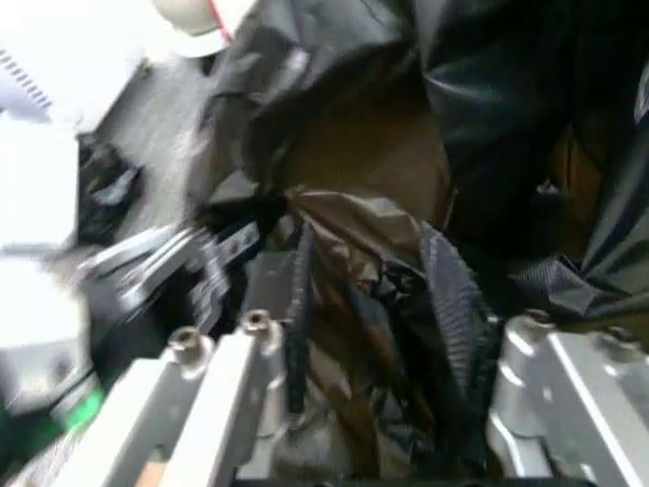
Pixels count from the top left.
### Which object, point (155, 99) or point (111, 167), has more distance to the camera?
point (155, 99)

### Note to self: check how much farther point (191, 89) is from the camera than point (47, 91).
181 millimeters

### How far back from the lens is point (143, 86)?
1164 millimeters

